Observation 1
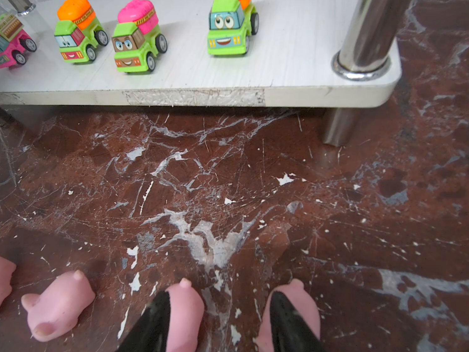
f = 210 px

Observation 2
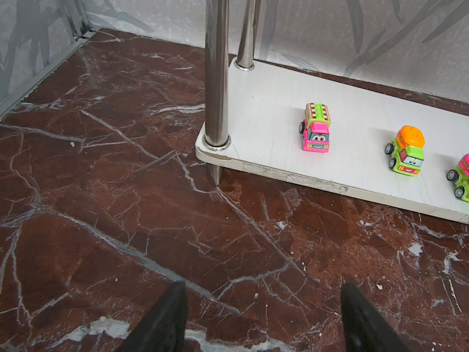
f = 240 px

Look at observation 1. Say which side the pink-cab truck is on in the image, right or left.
Left.
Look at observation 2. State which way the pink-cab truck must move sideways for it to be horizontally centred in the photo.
Left.
